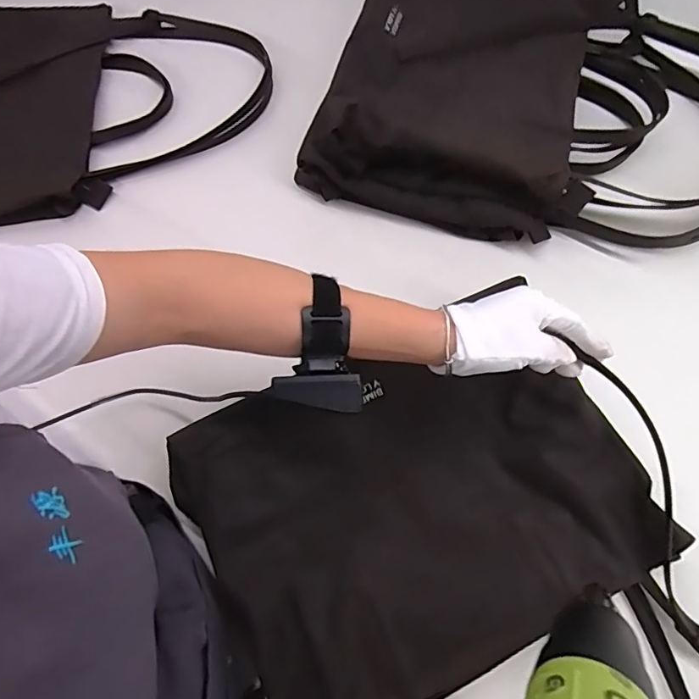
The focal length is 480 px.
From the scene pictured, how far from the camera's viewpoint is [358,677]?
0.412 meters

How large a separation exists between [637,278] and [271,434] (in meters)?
0.431

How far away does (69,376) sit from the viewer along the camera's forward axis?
467mm

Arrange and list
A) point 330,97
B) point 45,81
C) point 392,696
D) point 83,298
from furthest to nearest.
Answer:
point 45,81 > point 330,97 > point 392,696 > point 83,298

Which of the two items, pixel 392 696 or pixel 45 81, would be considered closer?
pixel 392 696

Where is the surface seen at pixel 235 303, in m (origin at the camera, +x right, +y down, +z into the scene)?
(-0.081, -0.034, 0.340)

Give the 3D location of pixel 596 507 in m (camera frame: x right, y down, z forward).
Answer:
(0.217, 0.137, 0.436)

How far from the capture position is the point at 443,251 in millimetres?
569

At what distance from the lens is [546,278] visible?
1.760 ft

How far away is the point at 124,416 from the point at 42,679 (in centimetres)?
31.7

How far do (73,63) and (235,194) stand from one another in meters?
0.310

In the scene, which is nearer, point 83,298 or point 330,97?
point 83,298

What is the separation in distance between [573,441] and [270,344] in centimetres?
29.2

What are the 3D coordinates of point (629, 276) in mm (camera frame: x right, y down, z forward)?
(313, -83, 529)

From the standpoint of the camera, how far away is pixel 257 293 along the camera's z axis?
0.343 metres

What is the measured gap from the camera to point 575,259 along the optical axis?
0.535 m

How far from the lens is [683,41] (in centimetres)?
57.7

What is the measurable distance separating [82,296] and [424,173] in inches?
15.33

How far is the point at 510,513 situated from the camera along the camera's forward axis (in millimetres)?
448

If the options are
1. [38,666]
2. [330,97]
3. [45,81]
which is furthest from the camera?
[45,81]

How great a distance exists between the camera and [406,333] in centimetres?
35.9

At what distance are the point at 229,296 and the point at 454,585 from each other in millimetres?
313

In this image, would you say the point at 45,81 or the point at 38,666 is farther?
the point at 45,81
